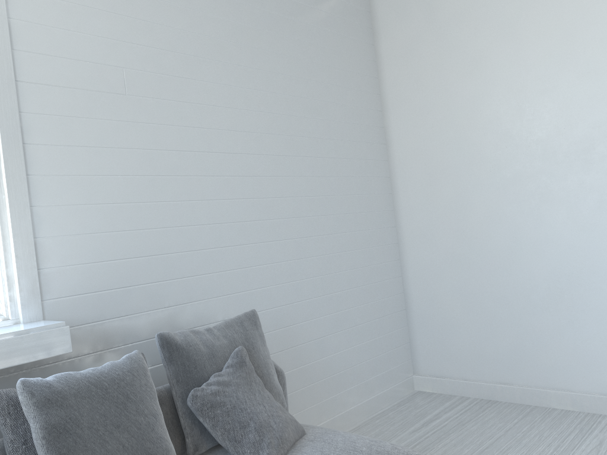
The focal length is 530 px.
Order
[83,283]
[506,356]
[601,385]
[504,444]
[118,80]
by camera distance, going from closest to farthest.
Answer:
[83,283]
[118,80]
[504,444]
[601,385]
[506,356]

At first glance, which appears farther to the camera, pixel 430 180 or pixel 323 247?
pixel 430 180

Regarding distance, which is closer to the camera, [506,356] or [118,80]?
[118,80]

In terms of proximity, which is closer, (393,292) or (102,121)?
(102,121)

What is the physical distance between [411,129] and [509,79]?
88cm

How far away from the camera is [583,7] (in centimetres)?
353

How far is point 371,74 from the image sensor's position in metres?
4.61

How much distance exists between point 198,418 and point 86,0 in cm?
219

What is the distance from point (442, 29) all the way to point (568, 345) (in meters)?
2.62

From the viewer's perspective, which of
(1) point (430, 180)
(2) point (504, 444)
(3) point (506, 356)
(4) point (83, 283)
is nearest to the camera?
(4) point (83, 283)

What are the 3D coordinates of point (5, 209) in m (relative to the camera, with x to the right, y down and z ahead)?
(-1.36, -0.13, 2.39)

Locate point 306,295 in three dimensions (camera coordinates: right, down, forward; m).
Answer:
(0.02, 0.42, 3.76)

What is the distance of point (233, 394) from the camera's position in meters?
2.37

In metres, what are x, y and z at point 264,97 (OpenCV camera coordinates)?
(-0.27, -0.96, 3.62)

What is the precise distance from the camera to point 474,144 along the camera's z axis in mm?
4125

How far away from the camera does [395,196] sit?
4658 millimetres

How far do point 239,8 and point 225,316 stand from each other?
2045 millimetres

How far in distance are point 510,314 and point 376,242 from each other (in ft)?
3.90

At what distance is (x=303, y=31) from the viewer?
3.99 meters

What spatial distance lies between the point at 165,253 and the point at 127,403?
3.46 ft

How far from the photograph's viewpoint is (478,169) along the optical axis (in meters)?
4.12

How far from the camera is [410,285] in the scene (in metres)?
4.62

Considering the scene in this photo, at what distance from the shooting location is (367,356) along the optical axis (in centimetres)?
421
